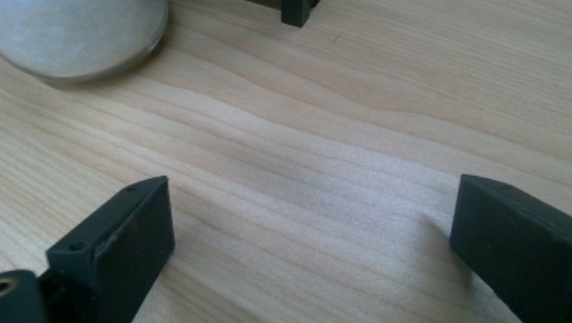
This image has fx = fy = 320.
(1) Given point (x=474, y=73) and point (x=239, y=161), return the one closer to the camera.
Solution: point (x=239, y=161)
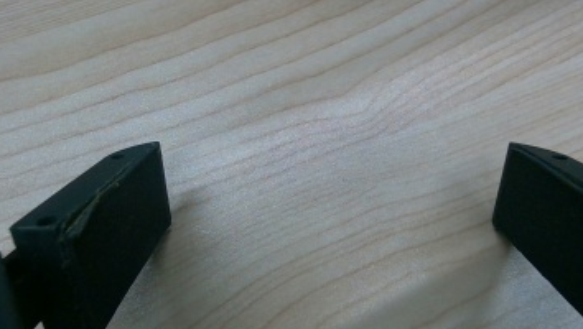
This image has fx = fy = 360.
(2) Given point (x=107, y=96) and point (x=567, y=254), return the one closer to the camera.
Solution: point (x=567, y=254)
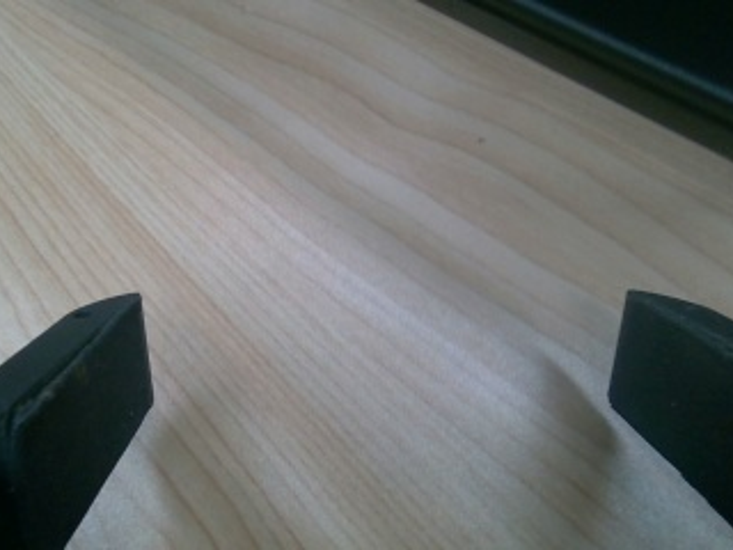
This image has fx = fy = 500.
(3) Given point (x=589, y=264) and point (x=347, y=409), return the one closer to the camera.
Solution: point (x=347, y=409)
